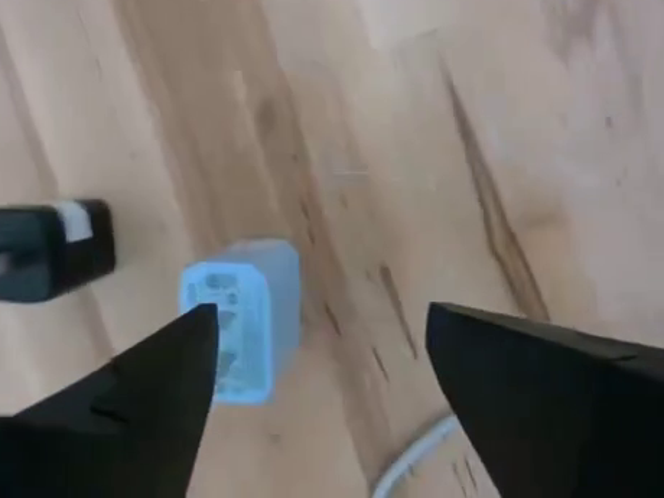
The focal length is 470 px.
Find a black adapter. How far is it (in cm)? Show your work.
Location: (38, 250)
Endpoints: (27, 205), (36, 301)
Size in the image = √((36 - 27)² + (301 - 205)²) = 96 px
Real size ≈ 3.2 cm
Distance = focal length × real size / size in the image = 470 × 3.2 / 96 = 15.7 cm
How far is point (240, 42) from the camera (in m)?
0.158
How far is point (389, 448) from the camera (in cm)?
17.0
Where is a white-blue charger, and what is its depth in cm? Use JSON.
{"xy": [244, 318], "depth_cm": 12.7}
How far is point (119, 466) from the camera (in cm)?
5.4
